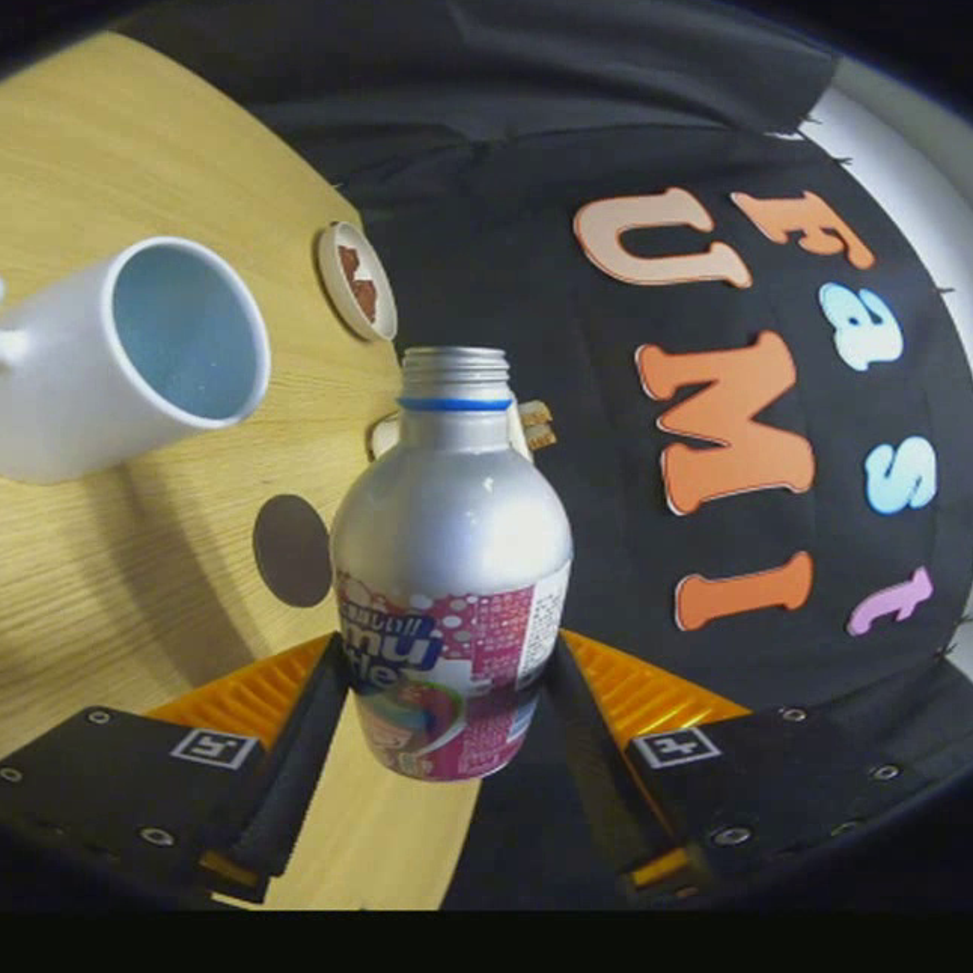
If the photo were rotated 180 degrees, which side of the white cup would the bottle located at [452, 550] be on, right or left?
a. left
b. right
a.
To guard the white cup against a sideways collision with the bottle located at [452, 550], on which side of the white cup should a bumper go, right or left?
a. right
b. left
a.
